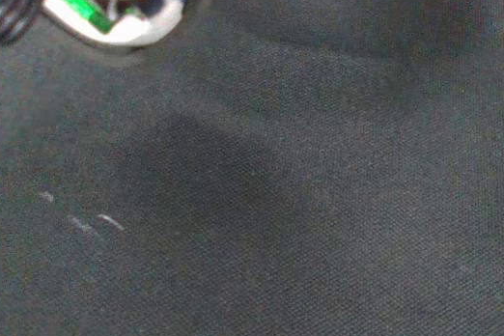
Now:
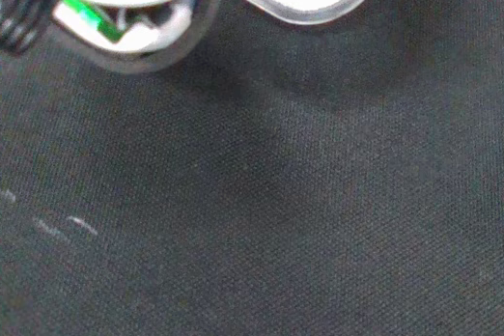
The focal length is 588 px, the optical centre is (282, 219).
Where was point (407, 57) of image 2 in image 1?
[399, 77]
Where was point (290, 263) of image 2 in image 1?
[291, 256]
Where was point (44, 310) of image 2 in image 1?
[77, 294]
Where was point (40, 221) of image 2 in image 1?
[73, 218]
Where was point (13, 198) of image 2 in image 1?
[50, 198]
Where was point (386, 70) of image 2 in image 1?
[380, 88]
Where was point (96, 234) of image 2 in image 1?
[122, 229]
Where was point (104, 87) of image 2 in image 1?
[130, 103]
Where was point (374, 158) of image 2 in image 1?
[367, 166]
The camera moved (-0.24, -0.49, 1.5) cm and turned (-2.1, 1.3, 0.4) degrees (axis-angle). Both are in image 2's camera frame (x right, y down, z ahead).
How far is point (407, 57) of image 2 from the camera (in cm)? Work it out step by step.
In image 1: (399, 77)
Lens distortion: small
With the camera's turn undone = (399, 77) rotated by (2.1, -1.3, -0.4) degrees = (385, 54)
Parallax in x = 385 - 407 = -22 px
Pixels from centre = 385 - 282 = 103 px
Depth = (focal length * move right - pixels from centre * move ahead) / parallax = (588 * (-0.24) - 103 * 1.5) / (-22) = (-141.12 - 154.5) / (-22) = -295.62 / (-22) = 13.4 cm
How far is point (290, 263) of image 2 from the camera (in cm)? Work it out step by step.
In image 1: (291, 256)
Lens distortion: small
With the camera's turn undone = (291, 256) rotated by (2.1, -1.3, -0.4) degrees = (278, 234)
Parallax in y = 234 - 263 = -29 px
Pixels from centre = 234 - 219 = 15 px
Depth = (focal length * move down - pixels from centre * move ahead) / parallax = (588 * (-0.49) - 15 * 1.5) / (-29) = (-288.12 - 22.5) / (-29) = -310.62 / (-29) = 10.7 cm
